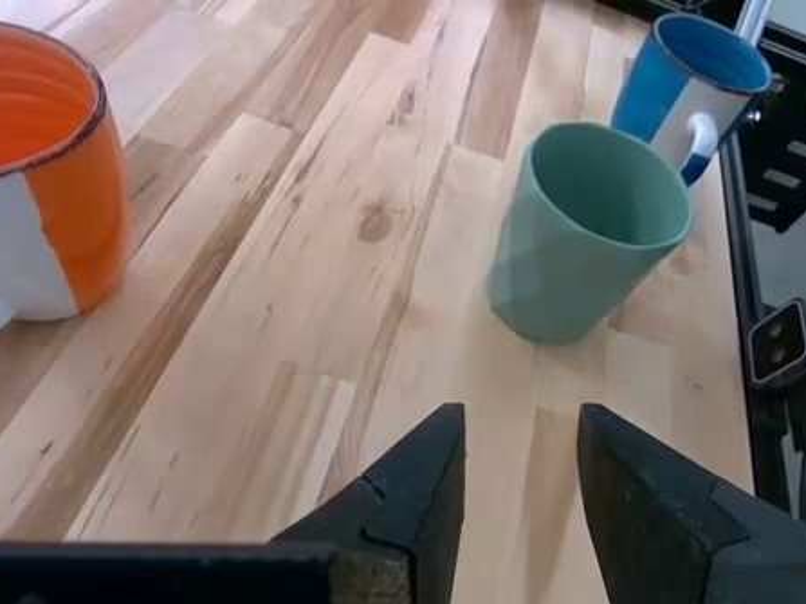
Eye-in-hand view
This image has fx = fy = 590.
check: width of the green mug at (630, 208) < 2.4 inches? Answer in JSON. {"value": false}
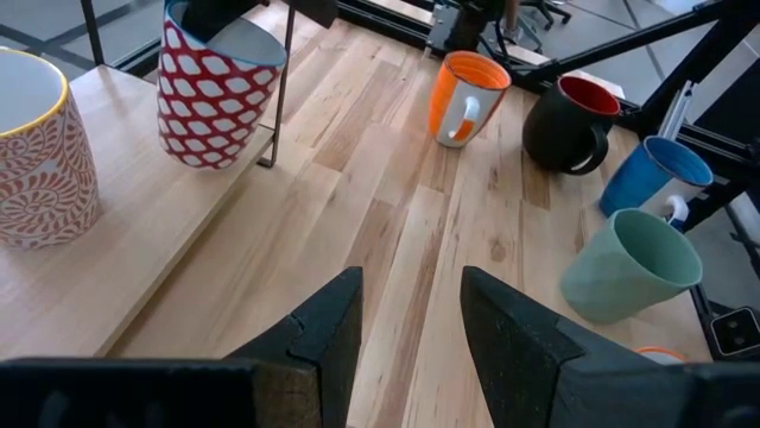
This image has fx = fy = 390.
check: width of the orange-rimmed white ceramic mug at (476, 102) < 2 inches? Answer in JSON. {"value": false}
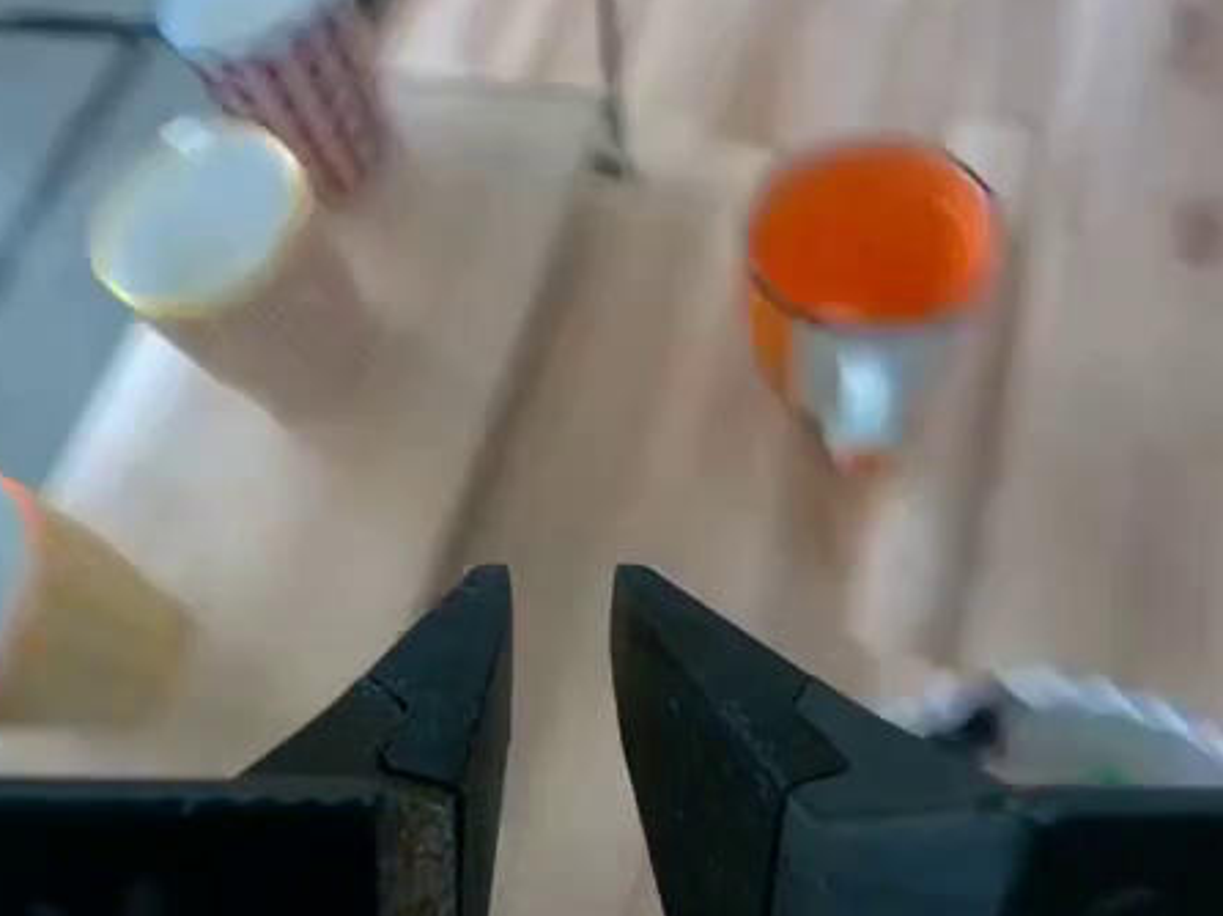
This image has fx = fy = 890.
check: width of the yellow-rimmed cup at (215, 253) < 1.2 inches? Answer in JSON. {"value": false}
